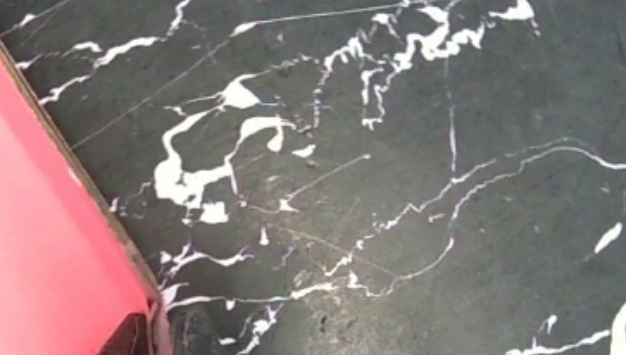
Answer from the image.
What's the range from the camera to point column 340, row 188, in mm? A rough figure will do. Write numbers in words.

Two hundred twelve millimetres.

Tell me the distance from the viewpoint to point column 244, row 109. I need it in mm. A rough figure will do. Write numbers in words.

Two hundred fourteen millimetres.

How far is point column 342, row 211 from point column 340, row 188, in mm? A rough figure will do. Write numbers in words.

Six millimetres.

How much distance separates the camera from point column 485, row 345, in mm? A rough figure will do. Write numbers in words.

Two hundred nine millimetres.

How far from the camera would you say point column 483, row 345 is, in mm? A rough figure will do. Write numbers in words.

Two hundred nine millimetres.

Give me the depth of point column 342, row 211. I need it in mm. A rough figure will do. Write numbers in words.

Two hundred twelve millimetres.

How far is point column 244, row 109 away from point column 625, row 57, in mm? A rough figure will do. Write numbers in words.

One hundred six millimetres.

